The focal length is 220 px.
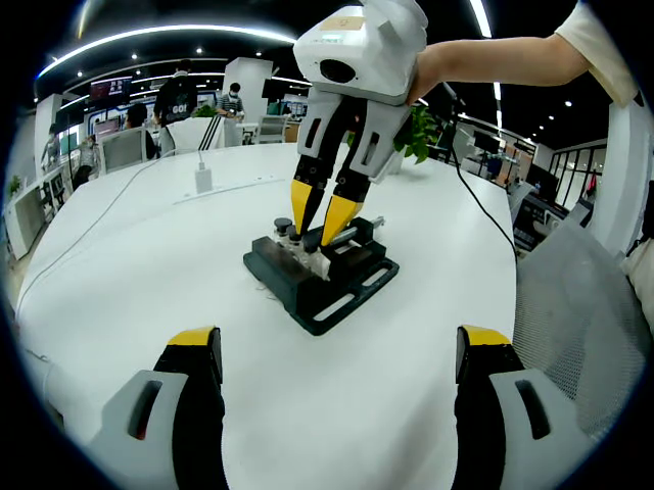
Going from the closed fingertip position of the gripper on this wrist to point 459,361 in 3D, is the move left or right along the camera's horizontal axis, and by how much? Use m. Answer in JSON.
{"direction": "right", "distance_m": 0.060}

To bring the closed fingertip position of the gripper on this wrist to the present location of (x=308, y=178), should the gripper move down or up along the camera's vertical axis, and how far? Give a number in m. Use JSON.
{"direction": "up", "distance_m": 0.108}

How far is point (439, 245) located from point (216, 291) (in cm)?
35.7

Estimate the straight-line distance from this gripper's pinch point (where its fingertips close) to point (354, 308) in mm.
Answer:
96

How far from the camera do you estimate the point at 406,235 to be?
374 millimetres

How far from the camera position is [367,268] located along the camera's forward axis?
0.26 metres

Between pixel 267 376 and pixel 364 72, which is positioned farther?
pixel 267 376

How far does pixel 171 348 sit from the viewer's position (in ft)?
0.23

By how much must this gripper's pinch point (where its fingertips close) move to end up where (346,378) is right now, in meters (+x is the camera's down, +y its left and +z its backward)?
(0.052, -0.006, -0.029)

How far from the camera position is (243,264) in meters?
0.24

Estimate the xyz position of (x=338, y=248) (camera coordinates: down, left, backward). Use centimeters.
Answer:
(1.3, -0.5, -26.0)

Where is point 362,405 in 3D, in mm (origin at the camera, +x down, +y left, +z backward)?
(125, -21, -124)

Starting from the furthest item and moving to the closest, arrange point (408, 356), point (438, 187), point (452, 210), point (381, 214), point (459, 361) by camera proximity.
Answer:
1. point (438, 187)
2. point (452, 210)
3. point (381, 214)
4. point (408, 356)
5. point (459, 361)

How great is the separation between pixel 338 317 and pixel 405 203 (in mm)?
410

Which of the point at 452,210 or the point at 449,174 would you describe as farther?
the point at 449,174

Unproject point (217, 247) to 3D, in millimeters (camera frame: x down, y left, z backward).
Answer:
(13, 159, -263)

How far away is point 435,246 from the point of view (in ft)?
1.16

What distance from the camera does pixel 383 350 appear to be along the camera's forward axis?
172 mm

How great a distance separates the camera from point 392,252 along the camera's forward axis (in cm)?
31.6

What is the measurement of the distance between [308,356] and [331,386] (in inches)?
1.28

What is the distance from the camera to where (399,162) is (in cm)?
76.6

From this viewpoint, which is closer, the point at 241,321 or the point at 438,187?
the point at 241,321

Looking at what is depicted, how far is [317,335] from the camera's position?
6.96 inches

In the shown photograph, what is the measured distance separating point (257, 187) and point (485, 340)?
0.51 metres

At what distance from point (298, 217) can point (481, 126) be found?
6.31m

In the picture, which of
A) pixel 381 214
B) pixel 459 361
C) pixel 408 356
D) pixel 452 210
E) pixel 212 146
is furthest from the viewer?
pixel 212 146

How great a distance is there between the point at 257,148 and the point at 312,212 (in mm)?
916
